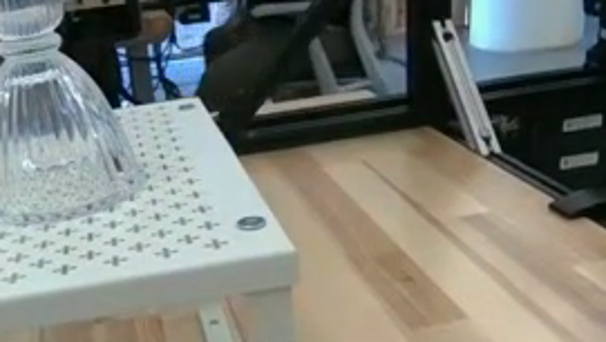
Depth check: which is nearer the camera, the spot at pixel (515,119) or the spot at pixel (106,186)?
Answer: The spot at pixel (106,186).
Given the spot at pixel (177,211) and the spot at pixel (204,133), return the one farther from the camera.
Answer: The spot at pixel (204,133).
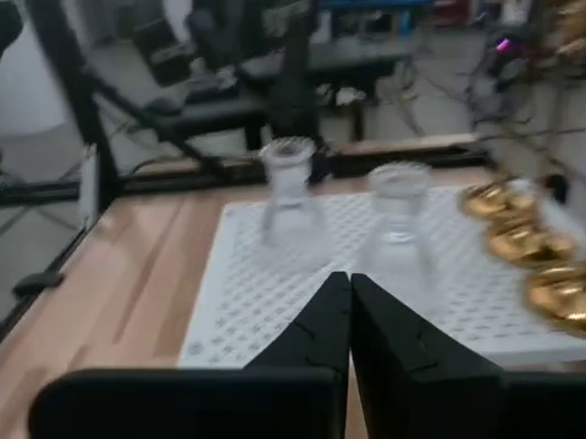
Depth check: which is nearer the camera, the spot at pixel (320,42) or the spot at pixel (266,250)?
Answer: The spot at pixel (266,250).
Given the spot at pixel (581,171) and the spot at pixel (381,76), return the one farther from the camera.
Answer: The spot at pixel (581,171).
